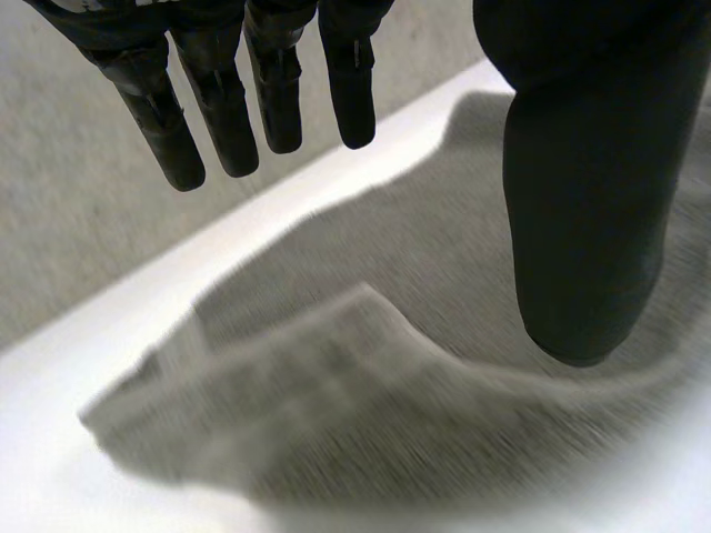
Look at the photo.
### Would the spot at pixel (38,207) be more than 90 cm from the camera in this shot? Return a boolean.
false

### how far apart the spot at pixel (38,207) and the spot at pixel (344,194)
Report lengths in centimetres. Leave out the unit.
40.9

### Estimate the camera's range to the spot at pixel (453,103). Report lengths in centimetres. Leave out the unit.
75.5

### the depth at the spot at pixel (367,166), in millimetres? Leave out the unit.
653

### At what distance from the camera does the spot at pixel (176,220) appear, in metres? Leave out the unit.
0.668

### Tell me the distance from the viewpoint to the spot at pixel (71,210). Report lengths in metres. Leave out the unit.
0.596

